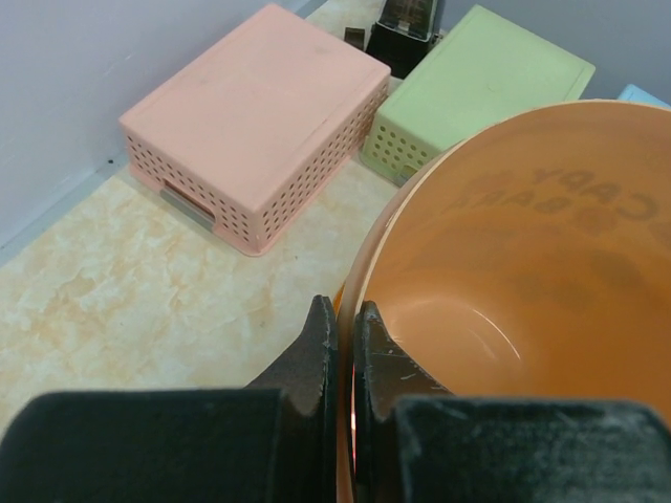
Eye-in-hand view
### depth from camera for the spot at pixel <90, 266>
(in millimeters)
504 millimetres

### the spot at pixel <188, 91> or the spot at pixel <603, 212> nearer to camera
the spot at pixel <603, 212>

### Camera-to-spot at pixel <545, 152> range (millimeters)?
194 millimetres

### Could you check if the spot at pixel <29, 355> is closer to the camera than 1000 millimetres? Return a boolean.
true

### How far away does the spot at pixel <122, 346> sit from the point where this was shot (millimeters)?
470 millimetres

